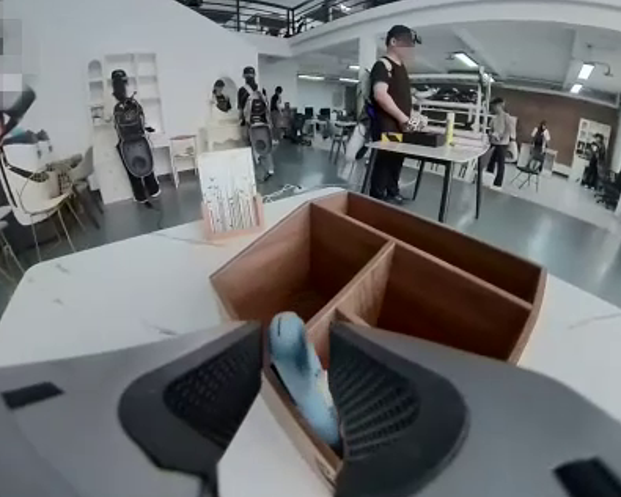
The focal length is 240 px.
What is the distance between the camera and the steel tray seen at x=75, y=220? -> I'd need a view that shows the steel tray, and this one doesn't.
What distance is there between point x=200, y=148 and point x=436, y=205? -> 3.44 m
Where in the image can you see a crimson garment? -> I'd need a view that shows the crimson garment, and this one doesn't.
